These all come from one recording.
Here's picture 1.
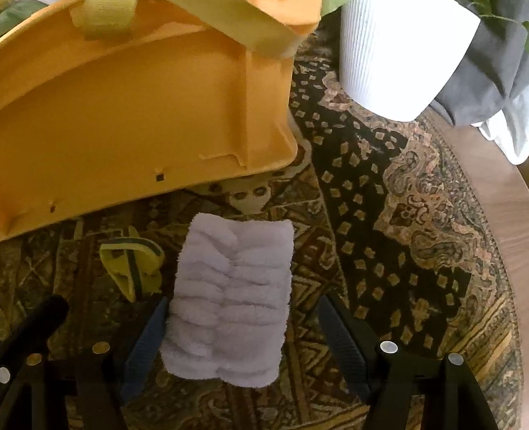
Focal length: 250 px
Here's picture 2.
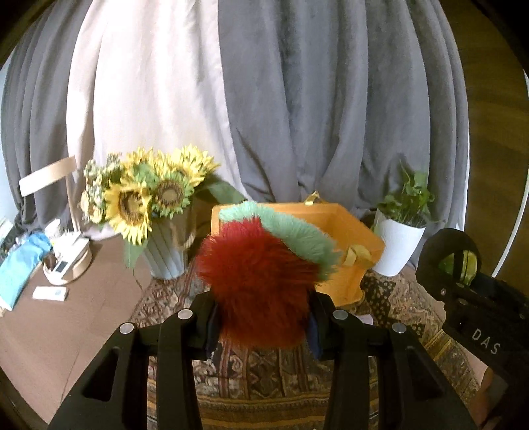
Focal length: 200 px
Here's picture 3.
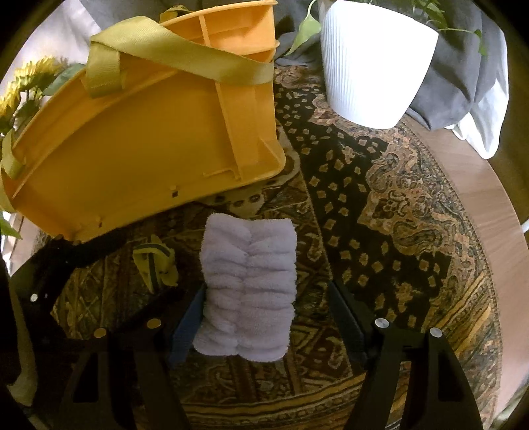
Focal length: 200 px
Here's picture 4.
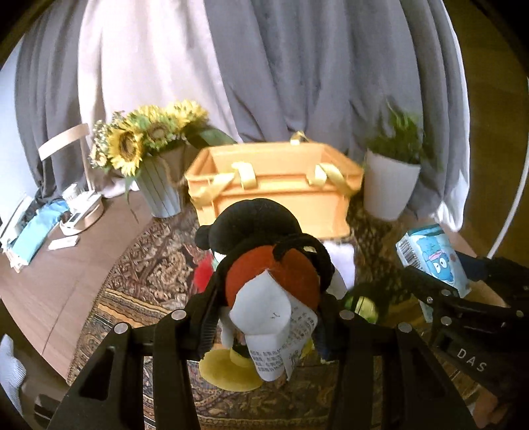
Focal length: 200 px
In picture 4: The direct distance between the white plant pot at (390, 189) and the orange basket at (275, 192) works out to 279 millimetres.
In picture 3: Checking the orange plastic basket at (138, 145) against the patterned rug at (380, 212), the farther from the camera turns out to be the patterned rug.
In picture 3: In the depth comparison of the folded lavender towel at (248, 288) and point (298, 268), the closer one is the folded lavender towel at (248, 288).
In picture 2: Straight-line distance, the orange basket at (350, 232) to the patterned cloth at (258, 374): 323 millimetres.
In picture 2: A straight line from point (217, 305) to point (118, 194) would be 267 millimetres long.
